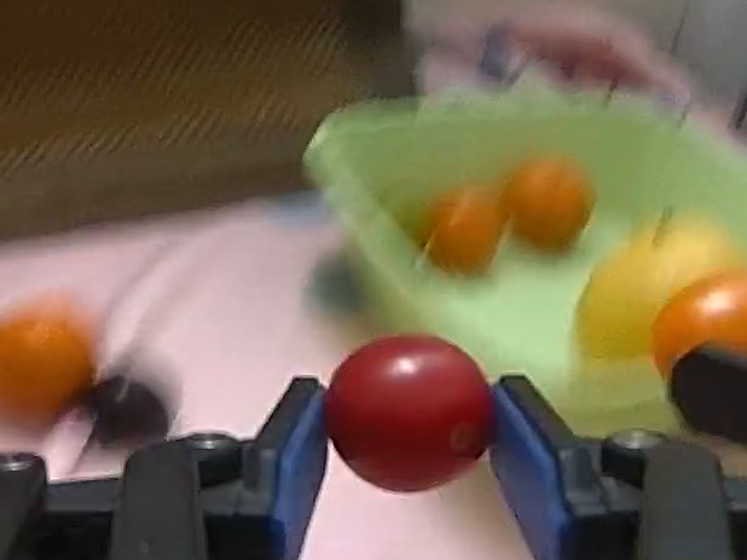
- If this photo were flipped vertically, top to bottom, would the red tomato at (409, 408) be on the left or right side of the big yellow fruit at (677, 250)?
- Left
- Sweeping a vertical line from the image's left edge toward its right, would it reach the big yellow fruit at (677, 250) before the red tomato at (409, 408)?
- No
